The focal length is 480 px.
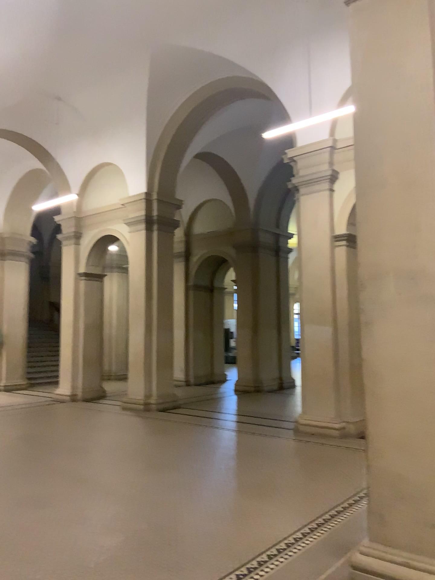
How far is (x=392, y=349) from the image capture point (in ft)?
10.0

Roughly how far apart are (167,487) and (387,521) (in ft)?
8.21

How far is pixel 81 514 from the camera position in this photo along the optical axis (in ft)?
13.9

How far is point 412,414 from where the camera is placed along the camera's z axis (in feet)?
9.66

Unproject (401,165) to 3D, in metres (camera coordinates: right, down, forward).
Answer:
(1.19, -0.76, 3.10)

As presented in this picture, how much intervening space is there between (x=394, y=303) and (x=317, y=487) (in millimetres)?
2597

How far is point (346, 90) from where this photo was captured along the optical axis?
3379 mm

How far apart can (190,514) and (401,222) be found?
3.02 meters

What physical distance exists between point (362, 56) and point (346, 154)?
2.22ft

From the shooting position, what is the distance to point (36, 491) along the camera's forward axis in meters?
4.79

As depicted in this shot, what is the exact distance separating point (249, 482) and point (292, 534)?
1.22 meters

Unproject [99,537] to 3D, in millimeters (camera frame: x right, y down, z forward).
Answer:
(-921, 1995, 3799)

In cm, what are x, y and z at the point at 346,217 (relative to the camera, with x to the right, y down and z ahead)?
(90, -46, 333)

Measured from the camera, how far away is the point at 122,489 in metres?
4.81

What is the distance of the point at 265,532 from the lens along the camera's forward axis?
3.85 metres

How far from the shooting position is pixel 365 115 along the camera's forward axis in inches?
129

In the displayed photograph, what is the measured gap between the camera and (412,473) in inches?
115
